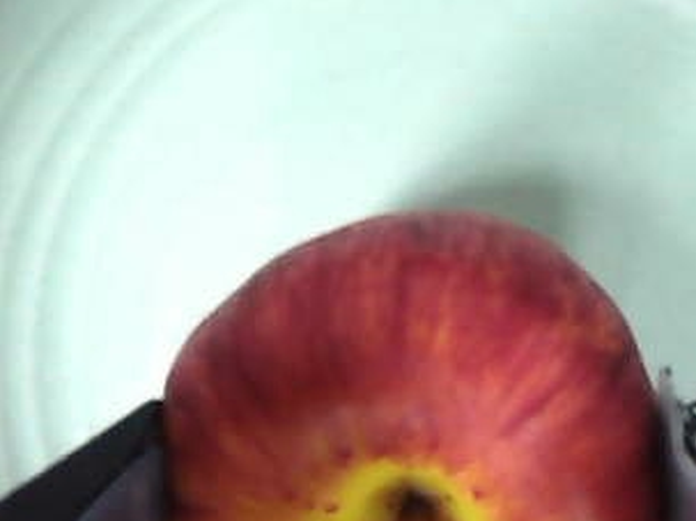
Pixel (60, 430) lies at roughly nineteen centimetres from the camera.
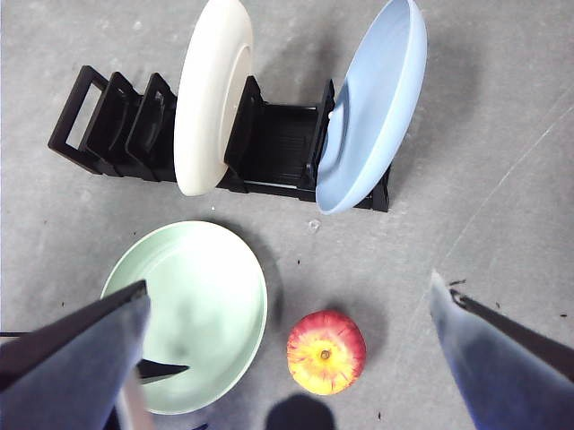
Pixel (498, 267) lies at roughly thirty-eight centimetres from the camera.
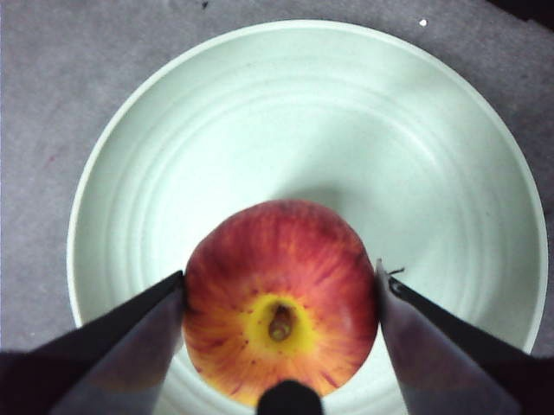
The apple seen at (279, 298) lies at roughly eleven centimetres from the camera.
